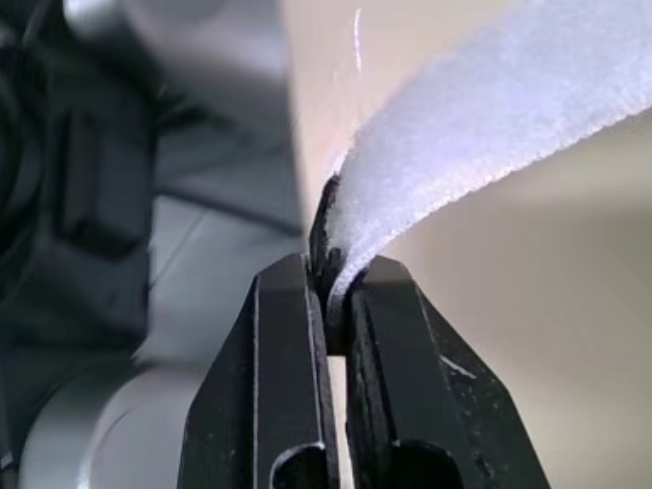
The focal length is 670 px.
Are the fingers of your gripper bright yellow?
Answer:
No, they're black.
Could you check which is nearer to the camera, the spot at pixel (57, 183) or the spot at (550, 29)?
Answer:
the spot at (550, 29)
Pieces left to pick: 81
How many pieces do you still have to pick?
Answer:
81 pieces
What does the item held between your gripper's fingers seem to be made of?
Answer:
It seems to be made of a soft white foam or felt-like material.
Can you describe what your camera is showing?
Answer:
Two black gripper fingers are pinching the end of a soft, white, curved piece of material over a beige surface, with blurry grey and black equipment on the left.
